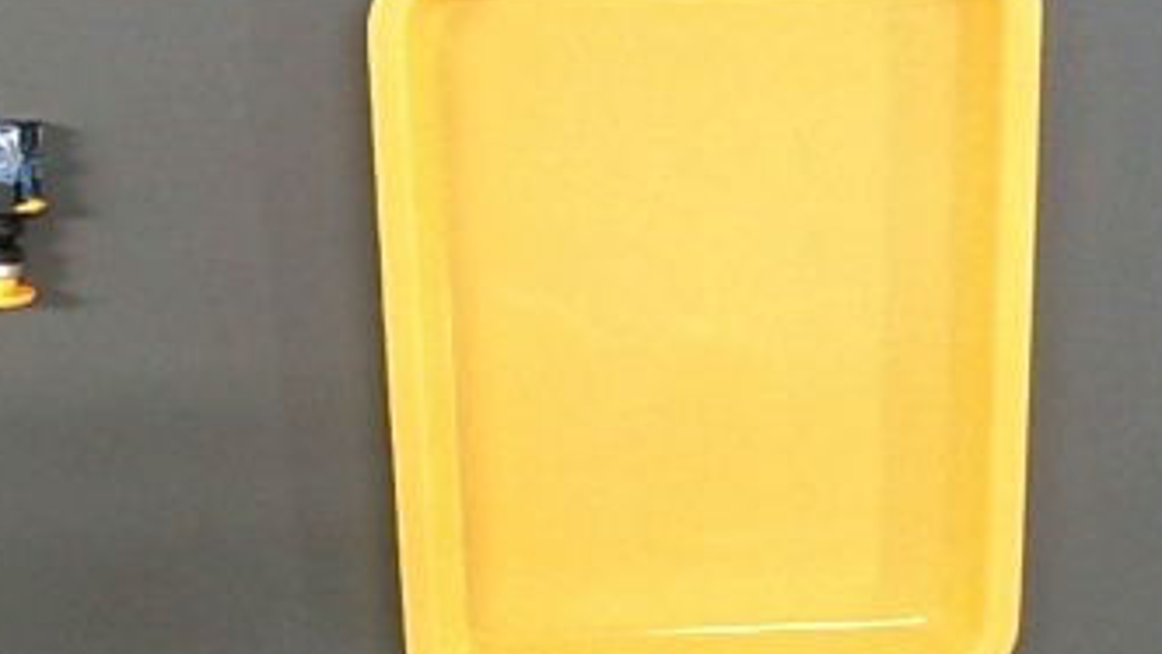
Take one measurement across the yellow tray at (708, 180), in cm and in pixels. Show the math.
Real size ≈ 26.3 cm
Opposite edges: (387, 331), (1027, 310)
Size in the image = √((1027 - 387)² + (331 - 310)²) = 640 px
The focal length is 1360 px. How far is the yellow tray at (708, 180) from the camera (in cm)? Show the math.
Distance = focal length · real size / size in the image = 1360 · 26.3 / 640 = 55.9 cm
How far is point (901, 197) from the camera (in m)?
0.573
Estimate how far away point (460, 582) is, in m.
0.603
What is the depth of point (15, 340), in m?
0.596
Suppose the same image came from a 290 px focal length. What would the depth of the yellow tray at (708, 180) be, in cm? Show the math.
Distance = focal length · real size / size in the image = 290 · 26.3 / 640 = 11.9 cm
